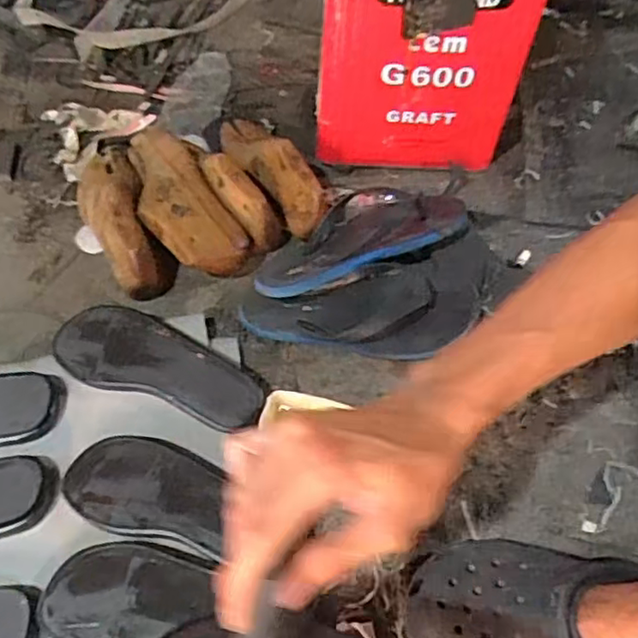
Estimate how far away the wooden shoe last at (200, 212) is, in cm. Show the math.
Endpoints: (138, 133), (230, 277)
Real size: about 20.8 cm
Size in the image = sqrt((230 - 138)^2 + (277 - 133)^2) = 171 px
Focal length: about 630 px
Distance from the camera = focal length * real size / size in the image = 630 * 20.8 / 171 = 76.6 cm
